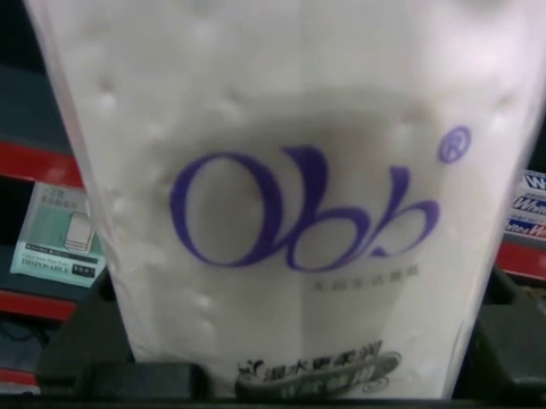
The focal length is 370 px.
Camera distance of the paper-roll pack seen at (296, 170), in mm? 48 millimeters.
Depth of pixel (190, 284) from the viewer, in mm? 58 millimeters.
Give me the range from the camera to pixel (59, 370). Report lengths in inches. 2.7 inches.
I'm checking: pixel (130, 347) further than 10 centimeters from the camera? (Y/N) N.
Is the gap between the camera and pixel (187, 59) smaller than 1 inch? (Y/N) N.
